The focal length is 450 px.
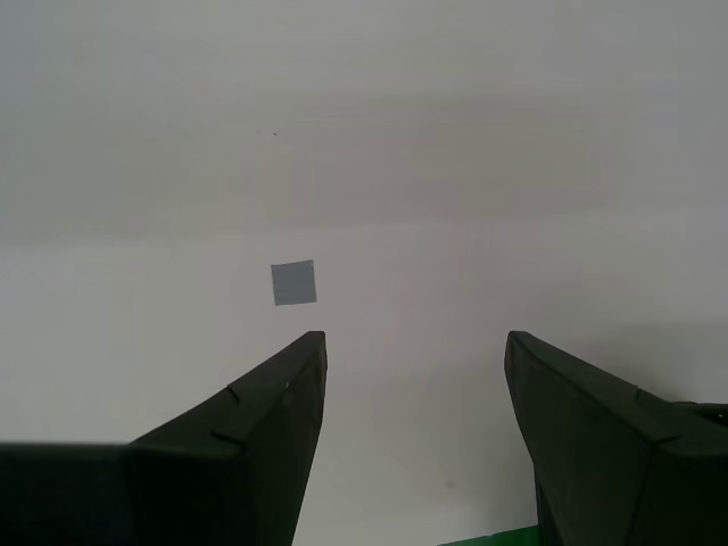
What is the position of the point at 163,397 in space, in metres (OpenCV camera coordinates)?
(-0.111, 0.064, 0.234)

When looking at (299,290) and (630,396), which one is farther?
(299,290)

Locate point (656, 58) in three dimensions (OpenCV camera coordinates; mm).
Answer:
(194, -150, 303)

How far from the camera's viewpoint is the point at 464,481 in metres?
0.25

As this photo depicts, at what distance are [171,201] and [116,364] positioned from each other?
93 mm

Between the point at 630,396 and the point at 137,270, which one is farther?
the point at 137,270

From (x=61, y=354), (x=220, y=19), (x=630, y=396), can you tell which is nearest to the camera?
(x=630, y=396)

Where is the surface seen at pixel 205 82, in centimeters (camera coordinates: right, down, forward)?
(-9.9, -11.5, 26.1)

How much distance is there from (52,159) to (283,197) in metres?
0.13

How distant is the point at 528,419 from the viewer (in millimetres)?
92

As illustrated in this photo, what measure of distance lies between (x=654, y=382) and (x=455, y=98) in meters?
0.21

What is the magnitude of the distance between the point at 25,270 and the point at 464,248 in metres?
0.24

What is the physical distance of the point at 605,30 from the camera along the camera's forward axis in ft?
0.98

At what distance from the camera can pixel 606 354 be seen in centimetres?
27.0

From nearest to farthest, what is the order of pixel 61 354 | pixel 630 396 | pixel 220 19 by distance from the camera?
1. pixel 630 396
2. pixel 61 354
3. pixel 220 19

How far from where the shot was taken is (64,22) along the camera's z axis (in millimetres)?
254

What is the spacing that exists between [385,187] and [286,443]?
21.1 cm

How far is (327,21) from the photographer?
27.5cm

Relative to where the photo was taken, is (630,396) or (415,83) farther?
(415,83)

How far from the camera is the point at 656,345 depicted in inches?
10.80

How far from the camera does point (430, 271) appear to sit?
263 mm

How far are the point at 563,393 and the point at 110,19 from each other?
0.31m

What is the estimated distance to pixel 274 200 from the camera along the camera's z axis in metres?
0.26
